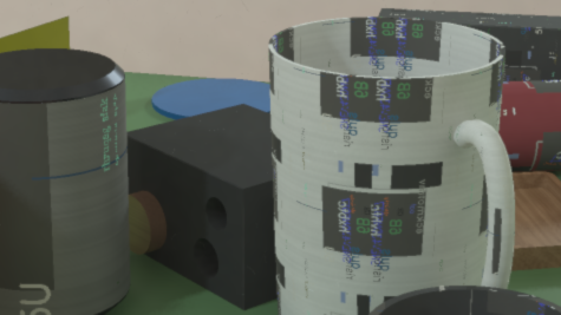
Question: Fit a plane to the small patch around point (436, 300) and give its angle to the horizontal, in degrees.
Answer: 89 deg

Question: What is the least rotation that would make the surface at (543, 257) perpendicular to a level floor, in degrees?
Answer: 0 deg

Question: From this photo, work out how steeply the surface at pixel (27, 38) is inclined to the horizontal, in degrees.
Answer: 90 deg

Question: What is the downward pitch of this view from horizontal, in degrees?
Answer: 20 deg

